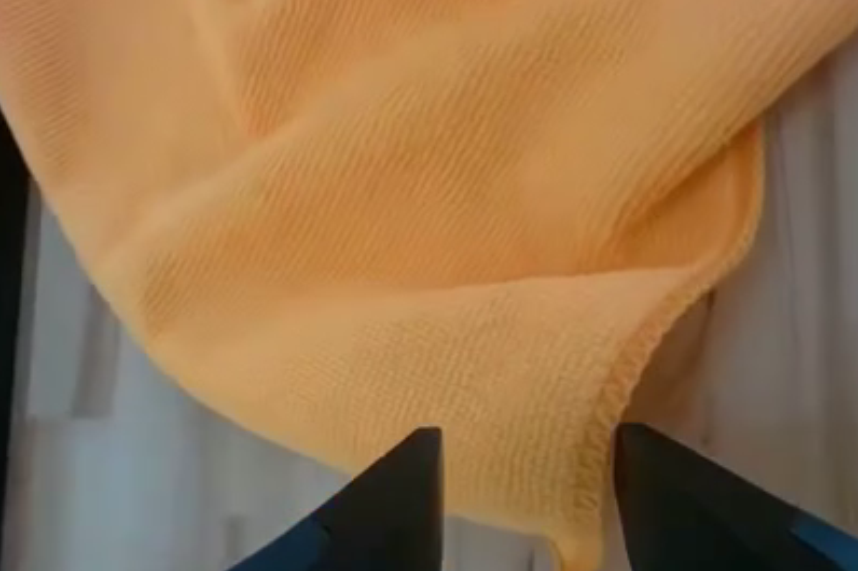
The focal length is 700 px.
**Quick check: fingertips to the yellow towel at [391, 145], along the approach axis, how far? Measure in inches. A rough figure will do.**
3 inches.

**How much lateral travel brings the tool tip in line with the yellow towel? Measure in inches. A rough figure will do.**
Left: 1 inch.

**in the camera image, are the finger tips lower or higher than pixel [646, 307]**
In the camera image, the finger tips appear lower than pixel [646, 307].

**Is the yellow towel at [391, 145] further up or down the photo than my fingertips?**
In the photo, the yellow towel at [391, 145] appears further up.

